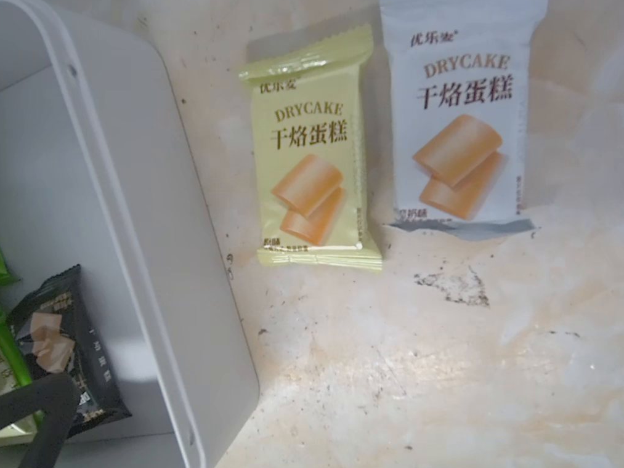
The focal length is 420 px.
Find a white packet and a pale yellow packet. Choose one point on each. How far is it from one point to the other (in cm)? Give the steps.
White packet: pixel (461, 20), depth ≈ 14.0 cm
Pale yellow packet: pixel (305, 85), depth ≈ 15.6 cm
Difference across the image ≈ 5.5 cm
Depth difference = 15.6 - 14.0 = 1.6 cm
Distance = √(difference across the image² + depth difference²) = √(5.5² + 1.6²) = 5.7 cm
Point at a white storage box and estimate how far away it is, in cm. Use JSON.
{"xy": [47, 92], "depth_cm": 20.1}
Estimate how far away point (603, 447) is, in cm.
16.6
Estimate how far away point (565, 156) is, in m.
0.149
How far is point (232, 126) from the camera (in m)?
0.182
